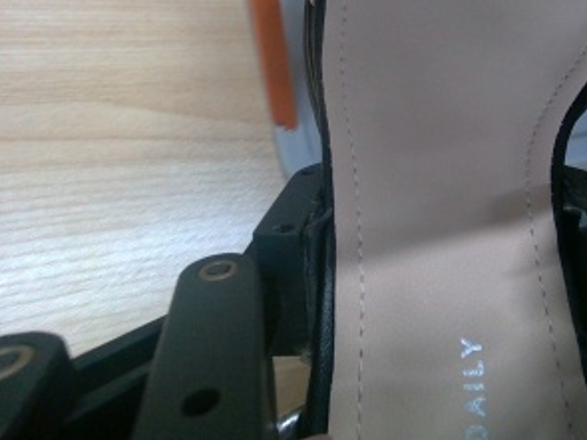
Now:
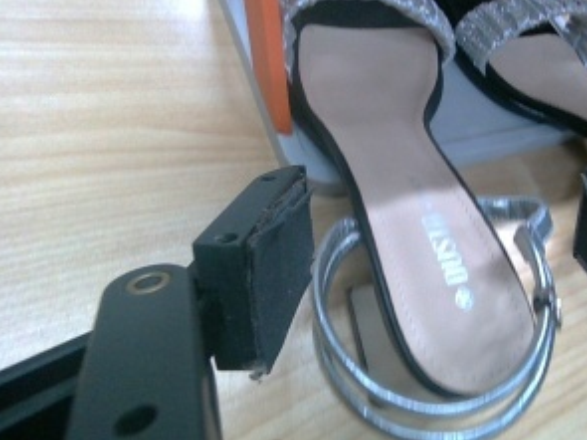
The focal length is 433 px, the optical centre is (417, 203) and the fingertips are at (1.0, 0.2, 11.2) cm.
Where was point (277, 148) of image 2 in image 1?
[276, 144]
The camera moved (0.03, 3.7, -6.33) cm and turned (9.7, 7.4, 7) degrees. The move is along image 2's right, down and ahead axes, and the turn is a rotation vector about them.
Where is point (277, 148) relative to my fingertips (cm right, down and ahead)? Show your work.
Same point in image 1: (276, 144)
Lens distortion: small
Corrected for the turn = (276, 144) rotated by (-9.7, -7.4, -7) degrees = (210, 238)
Disparity in y = 238 - 148 = 90 px
Pixels from centre = 238 - 203 = 35 px
Depth = (focal length * move down - pixels from centre * move ahead) / disparity = (433 * 3.7 - 35 * (-6.33)) / 90 = (1602.1 - (-221.55)) / 90 = 1823.65 / 90 = 20.3 cm
Right of the camera = (x - centre x) * depth / focal length = (277 - 417) * 20.3 / 433 = -6.6 cm
Down from the camera = (y - centre y) * depth / focal length = (148 - 203) * 20.3 / 433 = -2.6 cm
Offset = (right, down, depth) - fingertips = (-6.6, -2.6, 20.3) - (1.0, 0.2, 11.2) = (-7.6, -2.8, 9.1) cm
Would the fingertips close on that exact spot? no
